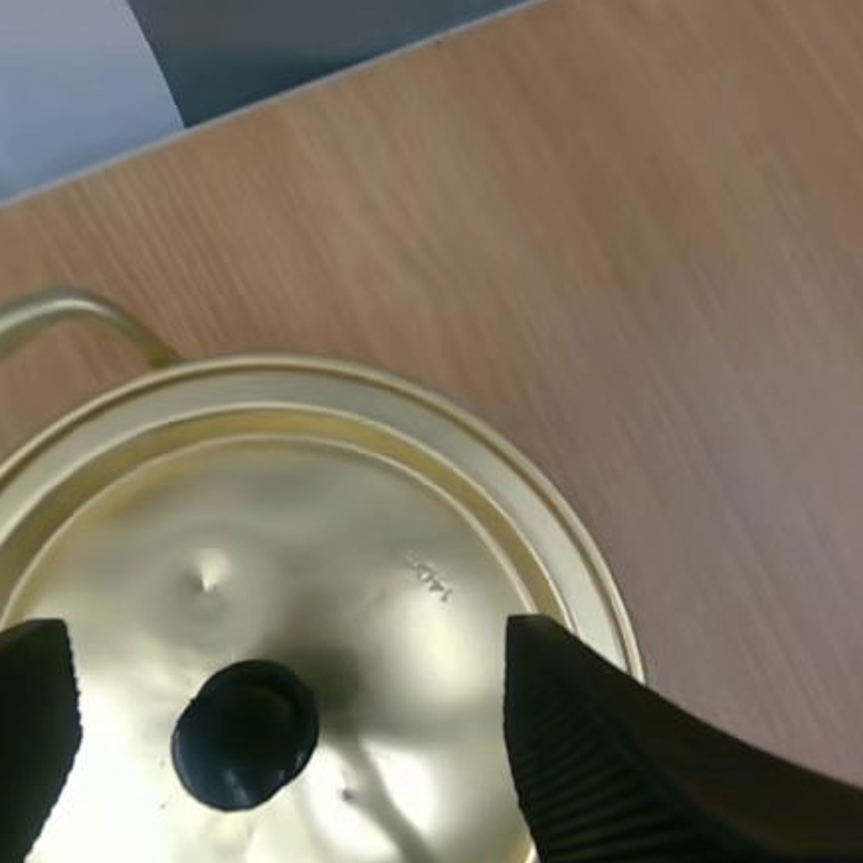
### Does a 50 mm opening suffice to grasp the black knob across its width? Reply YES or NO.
YES

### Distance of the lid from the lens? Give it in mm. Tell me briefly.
Measured from the camera, the lid is 183 mm away.

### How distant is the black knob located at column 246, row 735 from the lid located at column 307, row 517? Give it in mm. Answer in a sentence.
Measured in 3D, the distance from the lid located at column 307, row 517 to the black knob located at column 246, row 735 is 54 mm.

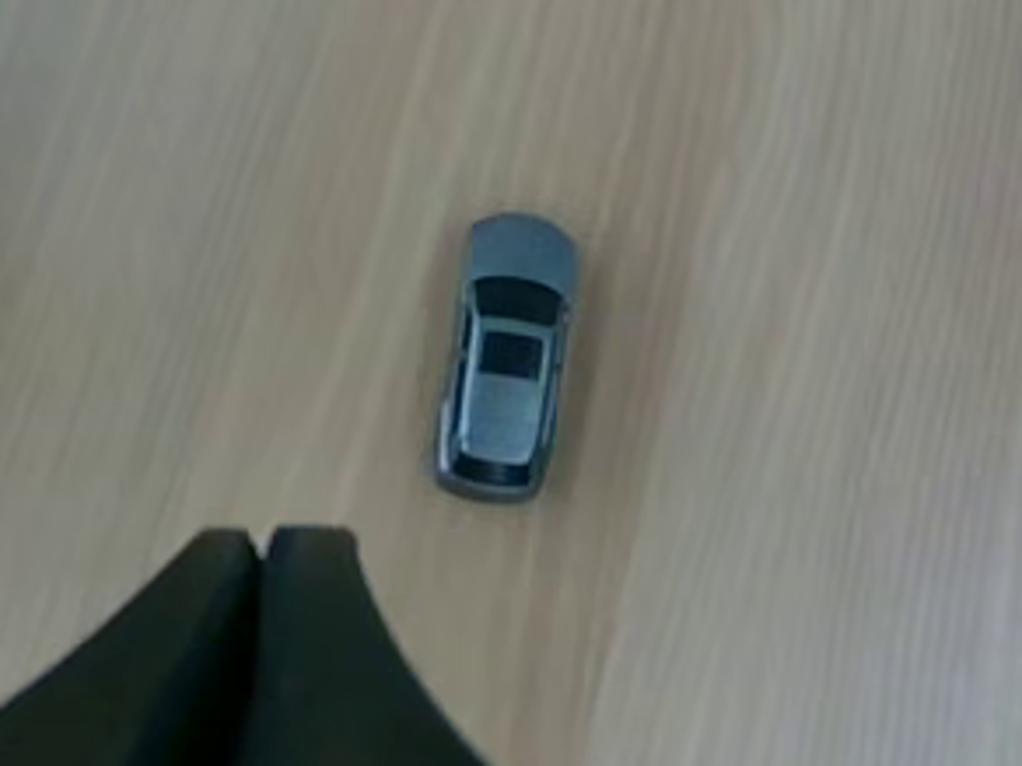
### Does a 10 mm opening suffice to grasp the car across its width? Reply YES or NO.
NO

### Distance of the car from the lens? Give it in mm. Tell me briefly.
Measured from the camera, the car is 319 mm away.

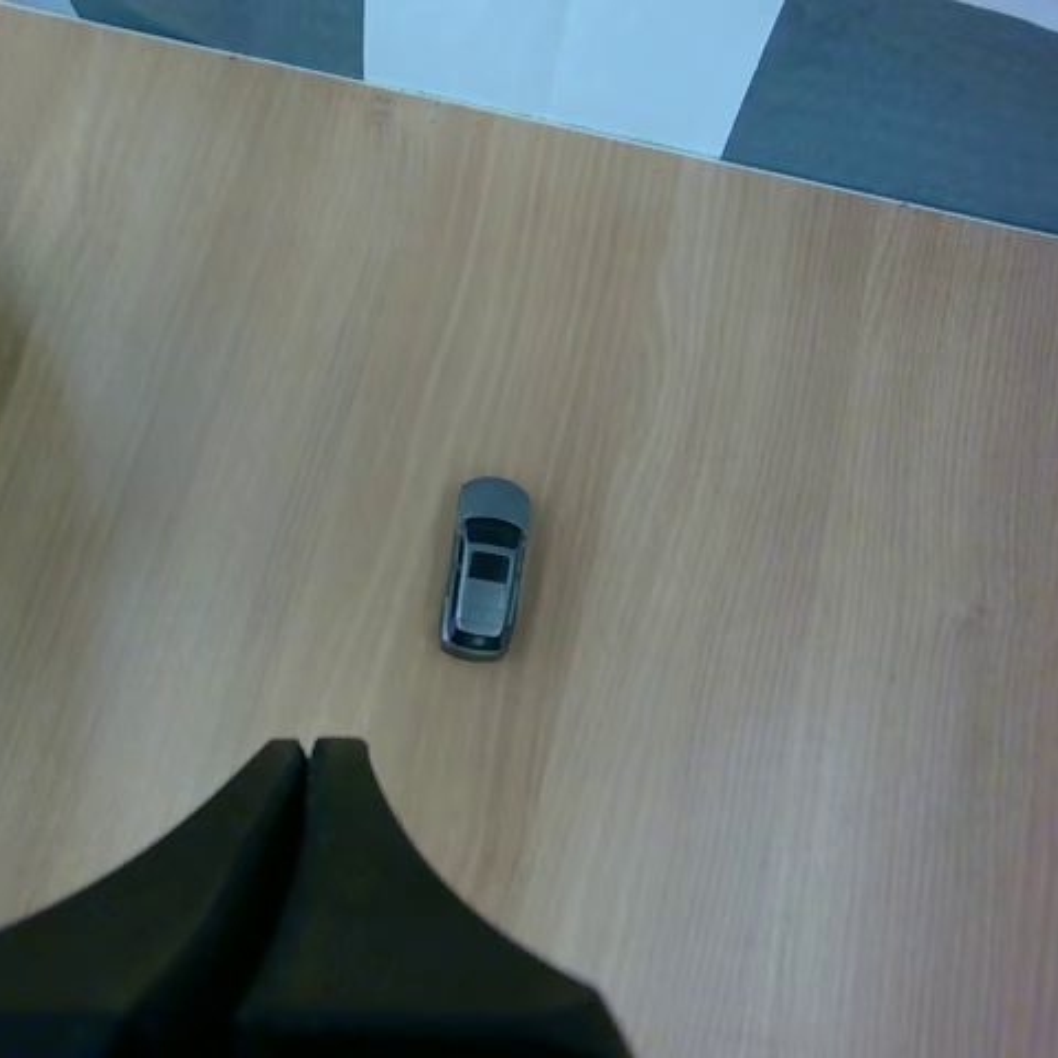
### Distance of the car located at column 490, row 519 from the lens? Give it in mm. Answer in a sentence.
Measured from the camera, the car located at column 490, row 519 is 310 mm away.

